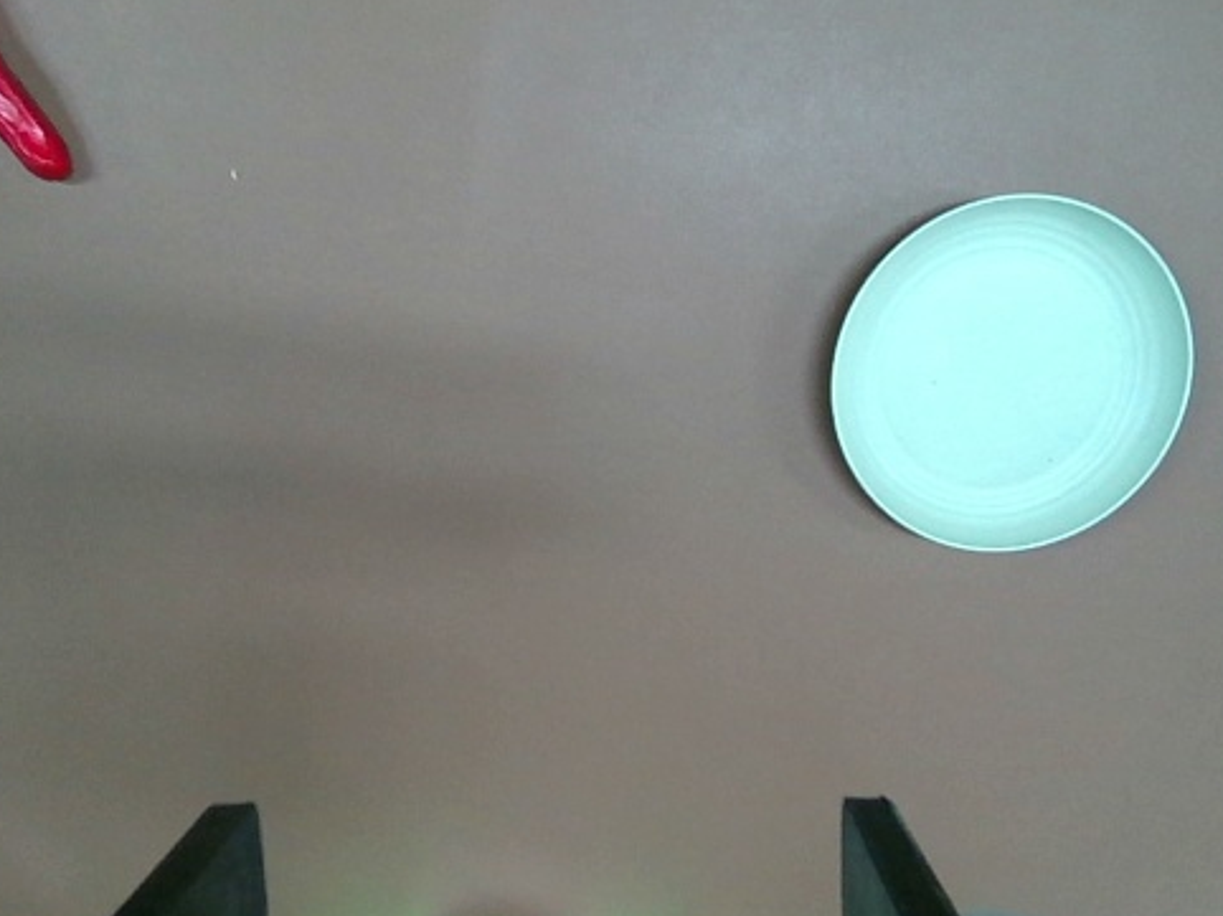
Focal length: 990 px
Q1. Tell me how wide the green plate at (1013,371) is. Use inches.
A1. 9 in, roughly.

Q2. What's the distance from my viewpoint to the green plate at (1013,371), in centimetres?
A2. It's roughly 63 cm from the lens.

